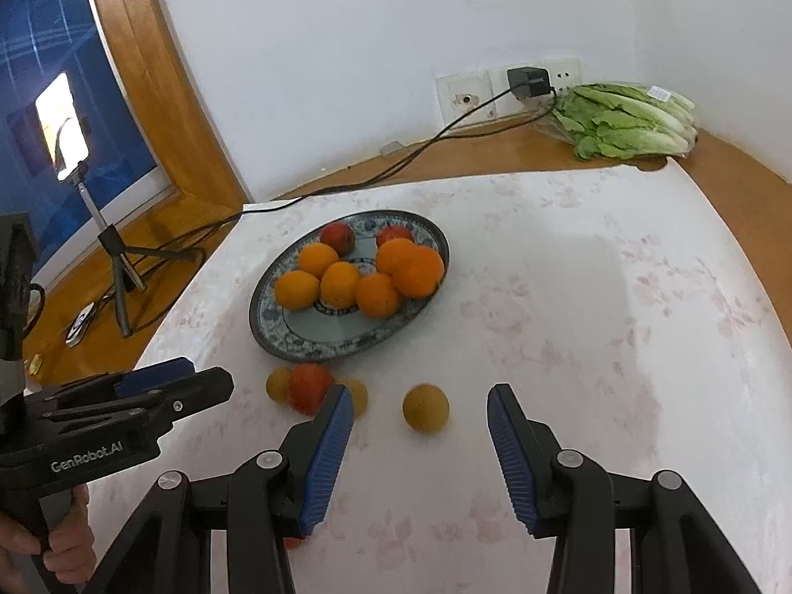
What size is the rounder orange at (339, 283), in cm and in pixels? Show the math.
Real size ≈ 3.6 cm
Edges: (334, 308), (344, 261)
Size in the image = sqrt((344 - 334)^2 + (308 - 261)^2) = 48 px
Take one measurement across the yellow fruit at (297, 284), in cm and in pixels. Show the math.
Real size ≈ 3.2 cm
Edges: (297, 270), (297, 310)
Size in the image = 310 - 270 = 40 px
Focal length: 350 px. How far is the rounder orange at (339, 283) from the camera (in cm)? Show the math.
Depth = focal length * real size / size in the image = 350 * 3.6 / 48 = 26.2 cm
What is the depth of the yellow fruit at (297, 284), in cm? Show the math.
Depth = focal length * real size / size in the image = 350 * 3.2 / 40 = 28.0 cm
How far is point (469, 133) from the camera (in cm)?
49.4
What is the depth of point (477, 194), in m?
0.354
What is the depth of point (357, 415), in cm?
19.9
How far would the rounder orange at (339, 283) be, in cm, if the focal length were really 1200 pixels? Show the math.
Depth = focal length * real size / size in the image = 1200 * 3.6 / 48 = 90.0 cm
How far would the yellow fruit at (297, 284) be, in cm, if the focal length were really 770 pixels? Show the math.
Depth = focal length * real size / size in the image = 770 * 3.2 / 40 = 61.6 cm
